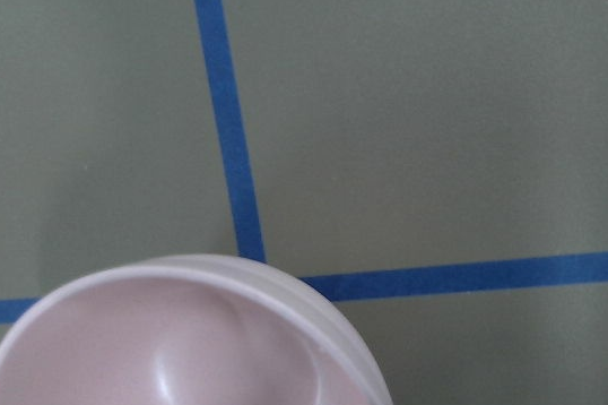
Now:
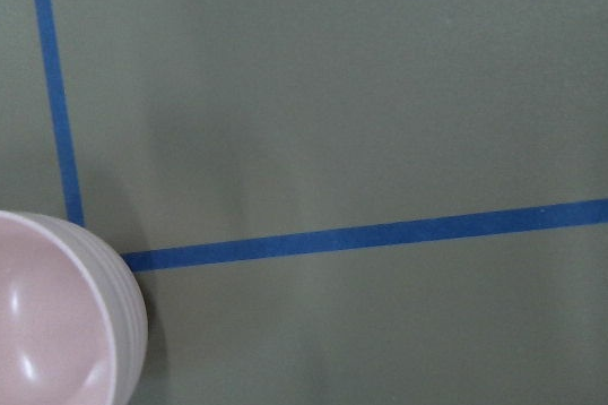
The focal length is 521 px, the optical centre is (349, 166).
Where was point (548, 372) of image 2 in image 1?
out of view
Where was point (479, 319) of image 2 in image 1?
out of view
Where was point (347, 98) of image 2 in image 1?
out of view
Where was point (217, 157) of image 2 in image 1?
[530, 133]
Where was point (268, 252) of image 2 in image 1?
[605, 275]
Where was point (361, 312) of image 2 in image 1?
out of view
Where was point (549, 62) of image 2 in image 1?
out of view
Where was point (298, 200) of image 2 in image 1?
out of view
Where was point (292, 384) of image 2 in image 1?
out of view
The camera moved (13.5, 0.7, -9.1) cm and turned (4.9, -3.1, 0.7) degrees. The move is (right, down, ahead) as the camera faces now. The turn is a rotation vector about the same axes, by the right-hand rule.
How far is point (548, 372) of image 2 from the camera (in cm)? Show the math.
Same point in image 1: out of view, so can't triangulate
Estimated depth ≈ 23.1 cm
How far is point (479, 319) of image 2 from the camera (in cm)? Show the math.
Same point in image 1: out of view, so can't triangulate
Estimated depth ≈ 23.6 cm
